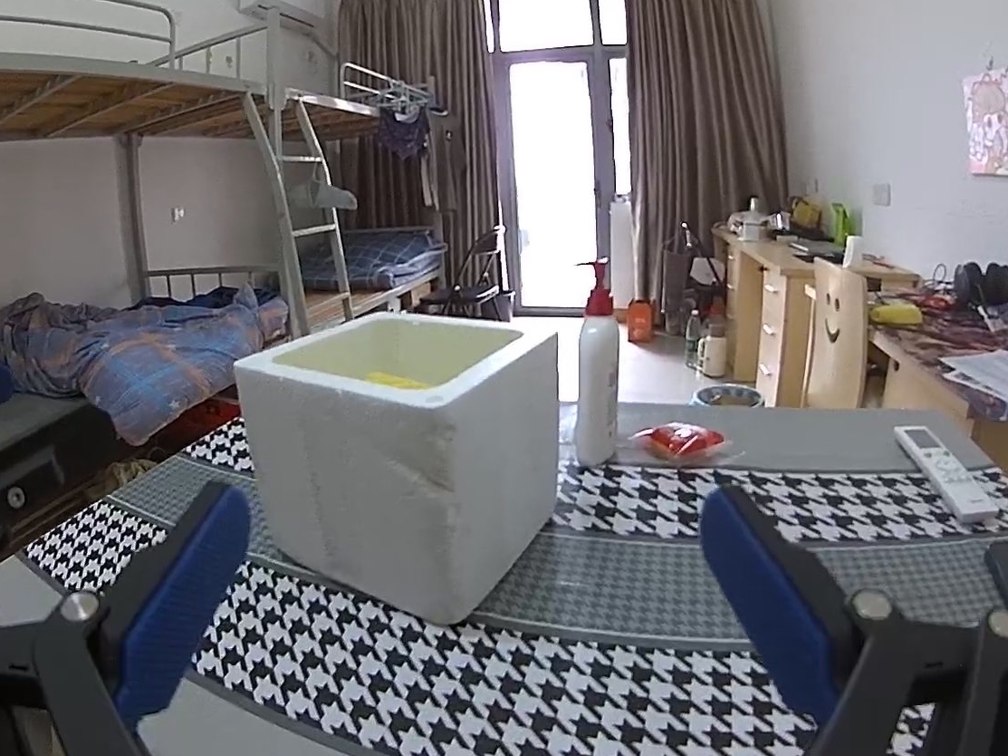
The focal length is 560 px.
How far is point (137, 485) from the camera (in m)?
0.503
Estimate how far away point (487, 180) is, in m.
3.995
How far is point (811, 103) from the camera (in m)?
2.641
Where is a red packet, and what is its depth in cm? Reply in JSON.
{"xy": [681, 440], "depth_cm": 52.1}
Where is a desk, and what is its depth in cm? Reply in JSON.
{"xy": [563, 709], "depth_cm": 25.4}
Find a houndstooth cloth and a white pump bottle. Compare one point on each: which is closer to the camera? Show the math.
Houndstooth cloth: pixel (609, 673), depth ≈ 27.7 cm
White pump bottle: pixel (598, 382), depth ≈ 51.1 cm
Depths: 27.7 < 51.1
Closer to the camera: houndstooth cloth
